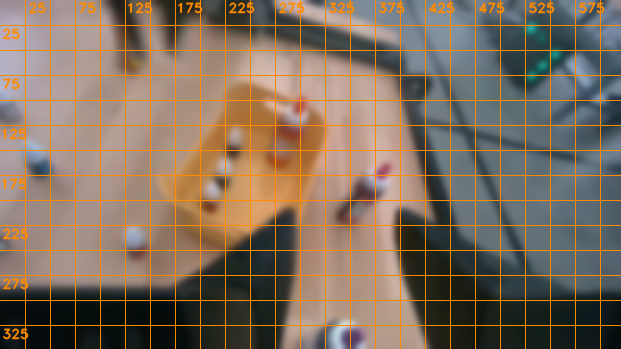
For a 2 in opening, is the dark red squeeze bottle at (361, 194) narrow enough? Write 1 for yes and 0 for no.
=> 1
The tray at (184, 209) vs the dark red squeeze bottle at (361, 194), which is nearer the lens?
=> tray
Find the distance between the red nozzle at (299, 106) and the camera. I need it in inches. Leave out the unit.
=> 14.9
